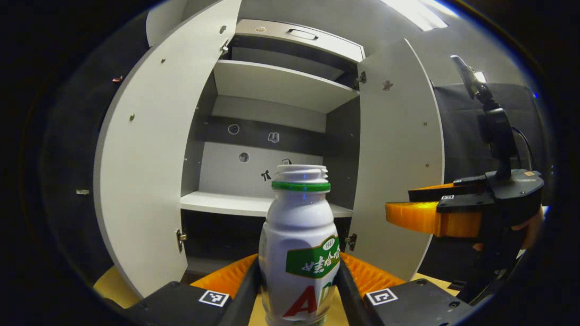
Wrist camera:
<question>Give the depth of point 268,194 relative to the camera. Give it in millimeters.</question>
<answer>About 672 mm.</answer>
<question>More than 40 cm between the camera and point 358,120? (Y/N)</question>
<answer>Y</answer>
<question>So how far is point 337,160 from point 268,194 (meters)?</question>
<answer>Approximately 0.309 m.</answer>
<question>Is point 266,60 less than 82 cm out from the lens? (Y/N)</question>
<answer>Y</answer>
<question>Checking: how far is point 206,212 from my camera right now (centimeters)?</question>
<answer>I'd estimate 57.8 cm.</answer>
